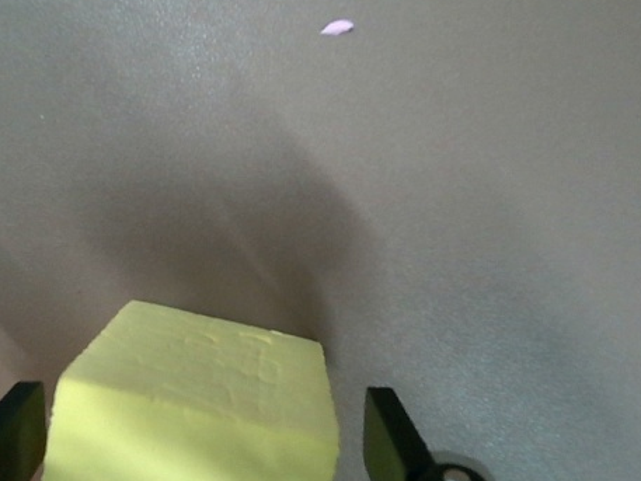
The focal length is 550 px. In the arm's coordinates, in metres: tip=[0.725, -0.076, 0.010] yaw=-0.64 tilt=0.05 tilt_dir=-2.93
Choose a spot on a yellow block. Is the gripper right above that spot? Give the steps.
Yellow block: at (194, 431)
Going straight down, the gripper lands at: (205, 414)
Offset right in the image: about 0.002 m
Offset up in the image: about 0.020 m (measured parallel to the ground, though from here the point appears below the landing spot)
Image right, in the arm's axes = (cos(yaw), sin(yaw)) = (cos(-0.64), sin(-0.64)) = (0.802, -0.597)
Image up, in the arm's axes = (-sin(yaw), cos(yaw)) = (0.597, 0.802)
Move = offset right * image right + offset up * image up = 0.002 * (0.802, -0.597) + 0.020 * (0.597, 0.802) = (0.014, 0.015) m
Goal = tip + move = (0.725, -0.076) + (0.014, 0.015) = (0.739, -0.061) m
Length of the move = sqrt(0.014^2 + 0.015^2) = 0.021 m
Lined up (within 0.02 m)? 0.021 >= 0.02, so no
